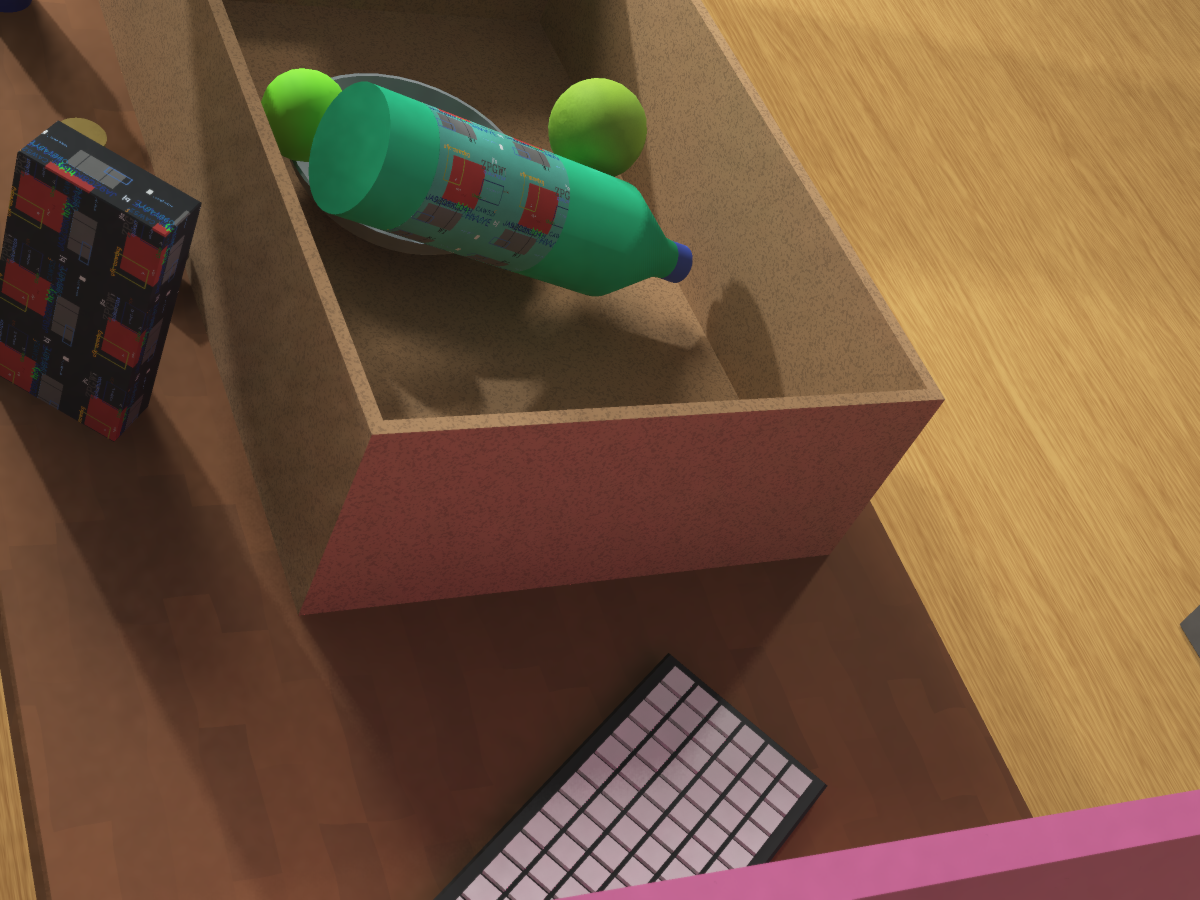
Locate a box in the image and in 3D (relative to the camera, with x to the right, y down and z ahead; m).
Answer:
(89, 277), at (-0.293, -0.099, 1.001)

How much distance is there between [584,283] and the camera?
4.094 feet

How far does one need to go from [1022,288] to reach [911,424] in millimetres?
1752

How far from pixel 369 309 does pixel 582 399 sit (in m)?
0.165

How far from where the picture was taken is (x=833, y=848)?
3.540ft

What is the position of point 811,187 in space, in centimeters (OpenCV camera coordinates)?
(15.0, -18.6, 123.3)

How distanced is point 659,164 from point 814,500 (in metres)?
0.356

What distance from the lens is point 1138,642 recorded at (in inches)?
92.63

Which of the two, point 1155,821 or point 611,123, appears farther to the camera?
point 611,123

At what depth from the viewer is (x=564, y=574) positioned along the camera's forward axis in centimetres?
112.8

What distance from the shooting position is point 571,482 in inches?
41.06

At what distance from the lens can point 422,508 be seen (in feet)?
3.300

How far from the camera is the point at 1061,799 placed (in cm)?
211.6

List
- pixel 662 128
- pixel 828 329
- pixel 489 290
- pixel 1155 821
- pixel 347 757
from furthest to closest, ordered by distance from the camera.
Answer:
pixel 662 128
pixel 489 290
pixel 828 329
pixel 347 757
pixel 1155 821

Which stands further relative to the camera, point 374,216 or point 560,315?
point 560,315

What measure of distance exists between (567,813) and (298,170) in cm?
50.6

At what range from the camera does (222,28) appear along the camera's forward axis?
1.111 m

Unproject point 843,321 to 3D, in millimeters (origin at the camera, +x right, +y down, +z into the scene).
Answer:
(168, -89, 1202)
